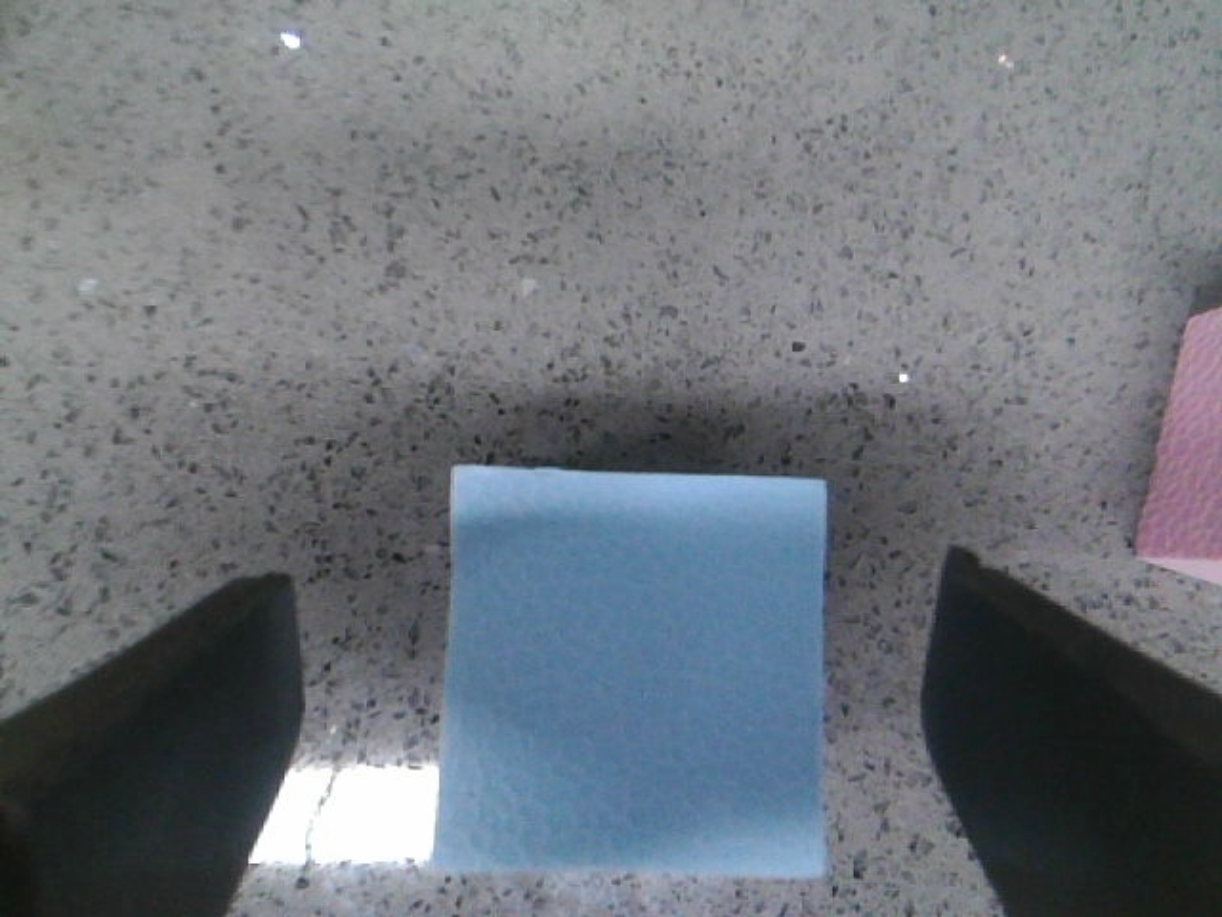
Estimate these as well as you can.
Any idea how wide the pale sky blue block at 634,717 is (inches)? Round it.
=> 2 in, roughly.
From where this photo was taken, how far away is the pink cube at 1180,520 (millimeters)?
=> It's 206 mm away.
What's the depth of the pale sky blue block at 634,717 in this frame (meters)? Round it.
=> About 0.14 m from the camera.
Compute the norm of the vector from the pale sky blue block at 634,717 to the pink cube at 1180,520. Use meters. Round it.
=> approx 0.14 m
